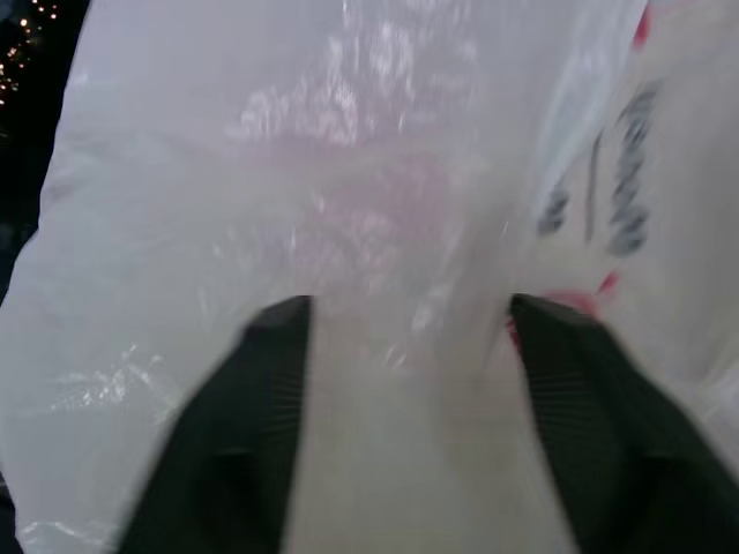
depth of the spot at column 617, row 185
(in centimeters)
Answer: Around 12.5 cm.
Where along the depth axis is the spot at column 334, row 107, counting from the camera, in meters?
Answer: I'd estimate 0.136 m.
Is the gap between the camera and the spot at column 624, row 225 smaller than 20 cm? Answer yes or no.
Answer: Yes.
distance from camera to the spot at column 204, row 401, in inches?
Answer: The depth is 2.9 in.
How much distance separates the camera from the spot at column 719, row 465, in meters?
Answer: The spot at column 719, row 465 sits about 0.063 m away.
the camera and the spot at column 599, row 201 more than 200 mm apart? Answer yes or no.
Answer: No.
